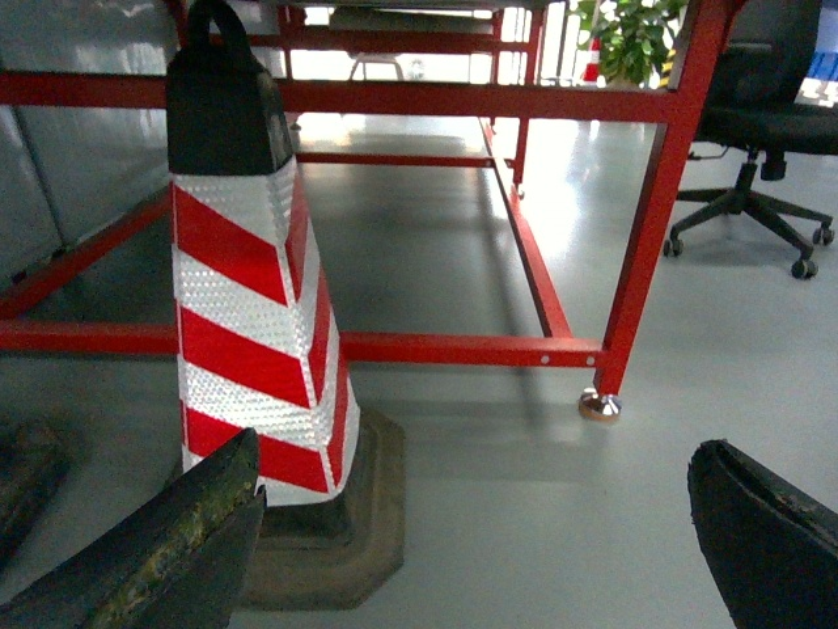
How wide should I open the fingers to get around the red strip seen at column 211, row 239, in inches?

2 in, roughly.

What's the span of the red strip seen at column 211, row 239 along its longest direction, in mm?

Approximately 119 mm.

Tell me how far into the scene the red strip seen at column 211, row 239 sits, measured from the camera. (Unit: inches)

Close to 21 in.

